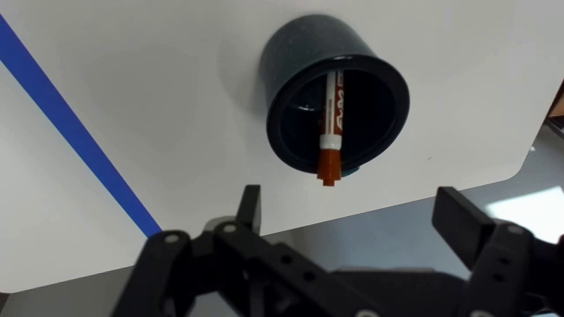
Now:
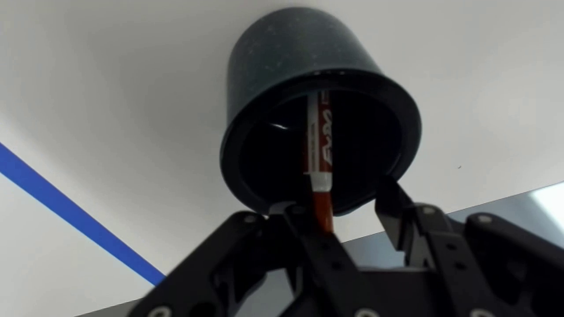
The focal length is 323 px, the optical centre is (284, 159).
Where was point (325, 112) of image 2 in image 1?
[339, 91]
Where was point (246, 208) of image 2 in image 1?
[253, 179]
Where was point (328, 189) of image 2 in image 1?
[338, 148]
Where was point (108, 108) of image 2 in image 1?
[160, 79]
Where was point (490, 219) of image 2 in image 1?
on the gripper
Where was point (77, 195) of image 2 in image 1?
[113, 155]
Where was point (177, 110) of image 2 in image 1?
[215, 86]
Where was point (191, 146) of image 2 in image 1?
[220, 118]
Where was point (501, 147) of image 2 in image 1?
[461, 143]
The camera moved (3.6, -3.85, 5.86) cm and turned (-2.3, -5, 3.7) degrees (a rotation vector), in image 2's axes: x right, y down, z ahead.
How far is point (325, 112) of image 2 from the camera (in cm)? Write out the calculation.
In image 1: (339, 91)
Lens distortion: small
Without the rotation = (339, 91) rotated by (2.3, 5, -3.7) degrees = (364, 71)
Disparity in y = 71 - 112 = -41 px
Pixels from centre = 71 - 159 = -88 px
Depth = (focal length · move down - pixels from centre · move ahead) / disparity = (323 · (-3.85) - (-88) · 5.86) / (-41) = (-1243.55 - (-515.68)) / (-41) = -727.87 / (-41) = 17.8 cm
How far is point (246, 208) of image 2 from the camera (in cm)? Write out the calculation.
In image 1: (253, 179)
Lens distortion: small
Without the rotation = (253, 179) rotated by (2.3, 5, -3.7) degrees = (282, 167)
Disparity in y = 167 - 208 = -41 px
Pixels from centre = 167 - 159 = 8 px
Depth = (focal length · move down - pixels from centre · move ahead) / disparity = (323 · (-3.85) - 8 · 5.86) / (-41) = (-1243.55 - 46.88) / (-41) = -1290.43 / (-41) = 31.5 cm
